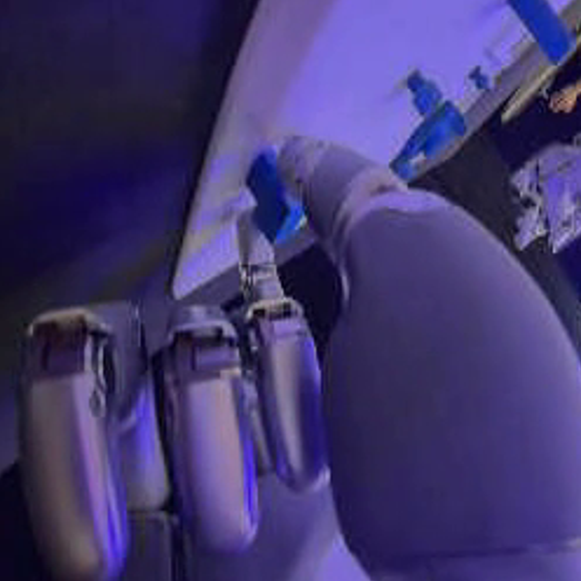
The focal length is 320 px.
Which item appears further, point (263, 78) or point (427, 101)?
point (427, 101)

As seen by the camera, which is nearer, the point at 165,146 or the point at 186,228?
the point at 165,146

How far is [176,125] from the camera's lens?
0.091 meters

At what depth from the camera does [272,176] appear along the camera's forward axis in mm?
120

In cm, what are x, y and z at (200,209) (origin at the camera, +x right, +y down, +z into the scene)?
(-3.9, -2.7, 13.2)

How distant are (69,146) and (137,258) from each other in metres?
0.068

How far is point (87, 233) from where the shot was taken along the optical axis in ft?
0.323

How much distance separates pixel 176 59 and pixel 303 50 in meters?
0.033

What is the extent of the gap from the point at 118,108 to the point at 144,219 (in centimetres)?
4.9

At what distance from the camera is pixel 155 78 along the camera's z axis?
0.072m

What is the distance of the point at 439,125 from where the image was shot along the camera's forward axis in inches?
9.52

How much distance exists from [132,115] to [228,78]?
0.031 metres

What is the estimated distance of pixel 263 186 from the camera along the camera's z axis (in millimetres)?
125

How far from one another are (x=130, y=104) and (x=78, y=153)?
0.058 feet

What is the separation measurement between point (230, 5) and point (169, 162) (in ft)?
0.160

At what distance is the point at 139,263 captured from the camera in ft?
0.456

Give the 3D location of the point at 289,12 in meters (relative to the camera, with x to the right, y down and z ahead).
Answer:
(-0.002, -0.055, 0.067)

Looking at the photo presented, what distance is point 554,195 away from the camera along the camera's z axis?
29.2cm

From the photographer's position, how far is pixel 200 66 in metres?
0.079

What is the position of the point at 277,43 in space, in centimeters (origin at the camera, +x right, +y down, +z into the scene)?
(-0.5, -5.2, 7.4)
